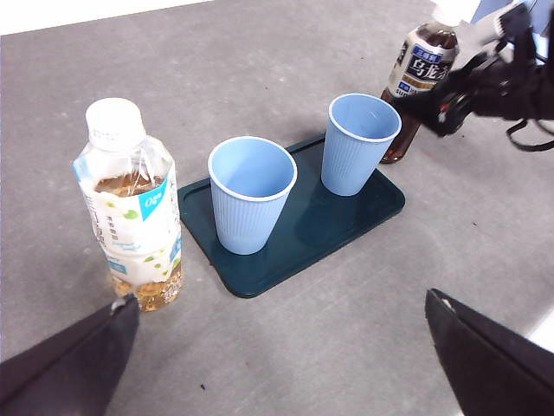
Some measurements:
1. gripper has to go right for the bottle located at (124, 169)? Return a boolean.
false
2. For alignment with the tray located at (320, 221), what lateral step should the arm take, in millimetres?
right: 44 millimetres
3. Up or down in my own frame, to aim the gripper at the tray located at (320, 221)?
down
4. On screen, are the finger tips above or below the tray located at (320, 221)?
below
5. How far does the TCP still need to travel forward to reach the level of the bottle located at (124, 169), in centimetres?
14.0 centimetres
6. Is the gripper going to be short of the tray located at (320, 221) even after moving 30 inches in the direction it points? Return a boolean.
false
